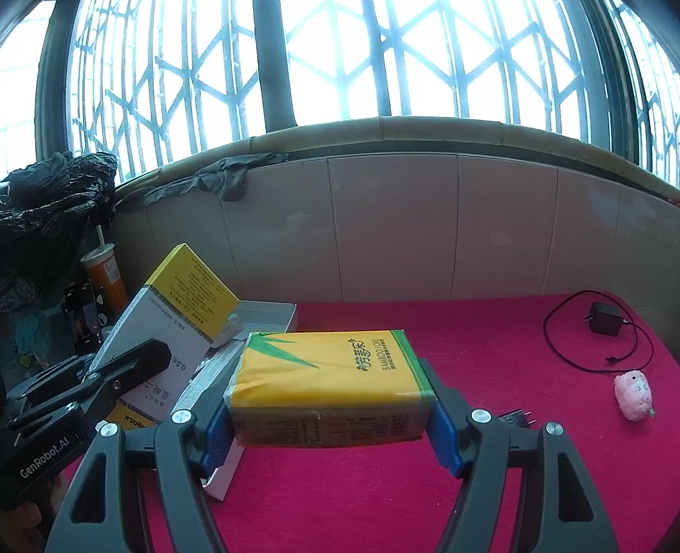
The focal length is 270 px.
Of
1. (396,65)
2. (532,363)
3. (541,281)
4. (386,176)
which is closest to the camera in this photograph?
(532,363)

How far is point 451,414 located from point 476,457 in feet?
0.07

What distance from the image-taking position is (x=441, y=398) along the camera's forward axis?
8.4cm

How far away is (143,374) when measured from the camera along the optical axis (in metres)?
0.11

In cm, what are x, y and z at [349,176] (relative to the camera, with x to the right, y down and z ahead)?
(1.5, -15.2, 39.9)

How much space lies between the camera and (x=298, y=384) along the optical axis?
8.8cm

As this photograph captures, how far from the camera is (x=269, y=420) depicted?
82 mm

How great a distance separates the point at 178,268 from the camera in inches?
5.58

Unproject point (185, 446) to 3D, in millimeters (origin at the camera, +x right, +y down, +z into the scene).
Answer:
(-45, 49, 59)

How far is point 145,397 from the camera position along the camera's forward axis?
11.5 centimetres

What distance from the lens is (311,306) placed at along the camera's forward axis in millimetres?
494

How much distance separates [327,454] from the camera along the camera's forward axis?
0.24 meters

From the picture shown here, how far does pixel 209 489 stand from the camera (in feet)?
0.55

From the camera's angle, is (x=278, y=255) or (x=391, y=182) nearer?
(x=391, y=182)

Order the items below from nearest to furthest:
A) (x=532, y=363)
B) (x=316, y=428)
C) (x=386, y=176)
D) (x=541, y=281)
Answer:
(x=316, y=428)
(x=532, y=363)
(x=386, y=176)
(x=541, y=281)

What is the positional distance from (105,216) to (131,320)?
0.55 m

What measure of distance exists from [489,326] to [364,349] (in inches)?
14.17

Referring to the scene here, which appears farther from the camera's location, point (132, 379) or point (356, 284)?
point (356, 284)

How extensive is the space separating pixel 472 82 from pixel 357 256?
510 millimetres

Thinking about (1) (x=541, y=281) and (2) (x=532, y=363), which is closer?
(2) (x=532, y=363)

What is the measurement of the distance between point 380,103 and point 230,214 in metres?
0.37

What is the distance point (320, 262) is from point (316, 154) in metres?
0.18

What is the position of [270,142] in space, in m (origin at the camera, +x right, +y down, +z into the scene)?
(-0.114, -0.226, 0.410)
